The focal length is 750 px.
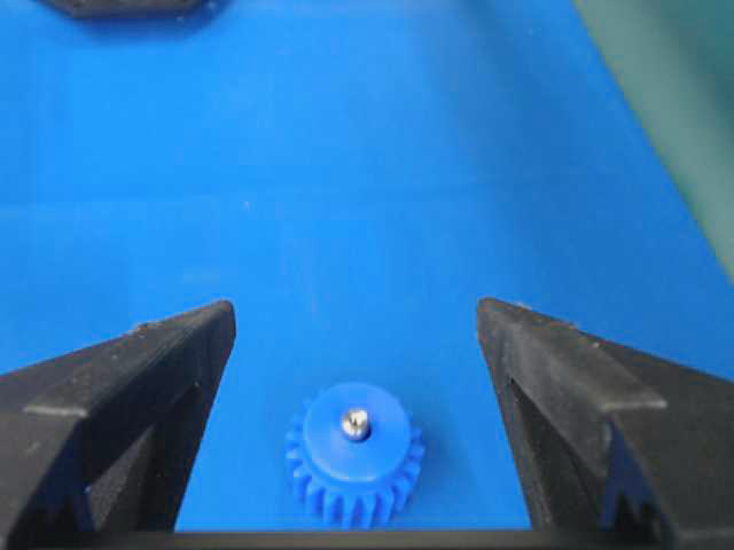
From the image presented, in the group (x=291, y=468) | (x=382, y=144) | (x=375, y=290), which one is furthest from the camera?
(x=382, y=144)

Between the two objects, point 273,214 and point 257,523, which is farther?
point 273,214

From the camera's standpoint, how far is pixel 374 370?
39.5cm

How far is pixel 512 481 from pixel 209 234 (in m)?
0.221

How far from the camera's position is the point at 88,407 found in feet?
0.303

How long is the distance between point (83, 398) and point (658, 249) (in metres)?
0.429

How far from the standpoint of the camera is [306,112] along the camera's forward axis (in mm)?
513

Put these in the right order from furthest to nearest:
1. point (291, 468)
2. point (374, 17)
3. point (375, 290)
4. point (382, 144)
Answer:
point (374, 17) > point (382, 144) > point (375, 290) > point (291, 468)

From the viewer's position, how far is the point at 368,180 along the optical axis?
479 mm

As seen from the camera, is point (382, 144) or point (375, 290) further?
point (382, 144)

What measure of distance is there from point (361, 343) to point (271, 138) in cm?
16.9

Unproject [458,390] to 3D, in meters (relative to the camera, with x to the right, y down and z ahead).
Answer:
(0.050, 0.055, 0.392)

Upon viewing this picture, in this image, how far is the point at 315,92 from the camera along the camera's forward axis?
526 mm

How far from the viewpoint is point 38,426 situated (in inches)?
3.43

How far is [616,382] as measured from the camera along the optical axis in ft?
0.328

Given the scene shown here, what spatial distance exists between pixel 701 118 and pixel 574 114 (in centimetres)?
8.4

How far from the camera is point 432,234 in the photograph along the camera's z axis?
455mm

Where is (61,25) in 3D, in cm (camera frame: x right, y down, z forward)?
(-22.3, -19.3, 55.1)

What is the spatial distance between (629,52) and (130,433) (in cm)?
53.4

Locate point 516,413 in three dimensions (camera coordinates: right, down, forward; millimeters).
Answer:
(27, 23, 132)

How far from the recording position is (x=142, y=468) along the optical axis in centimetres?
12.3

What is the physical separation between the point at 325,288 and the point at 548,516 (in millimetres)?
313

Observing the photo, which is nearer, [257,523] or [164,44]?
[257,523]
